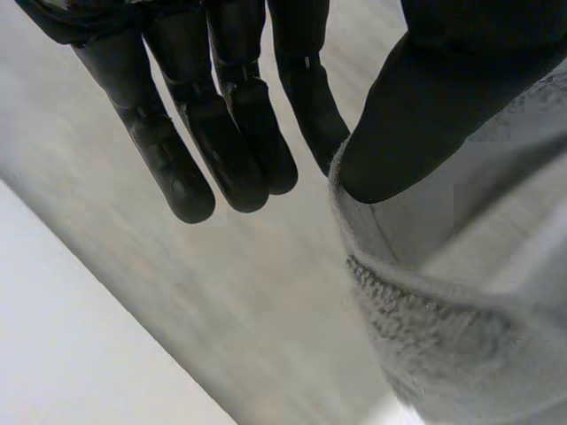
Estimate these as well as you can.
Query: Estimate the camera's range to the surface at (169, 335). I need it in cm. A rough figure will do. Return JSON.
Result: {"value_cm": 61}
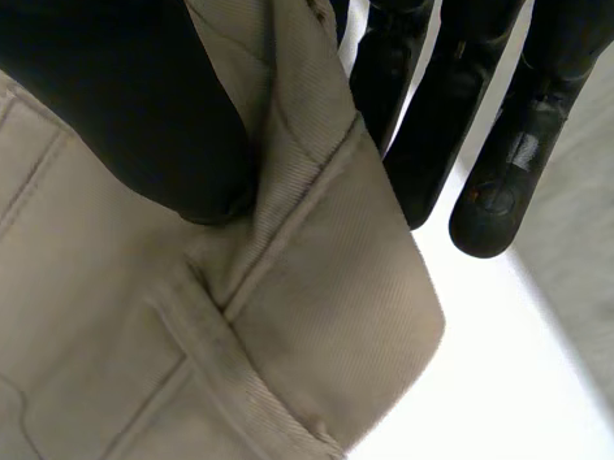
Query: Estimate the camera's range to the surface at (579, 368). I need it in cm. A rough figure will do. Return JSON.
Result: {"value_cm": 64}
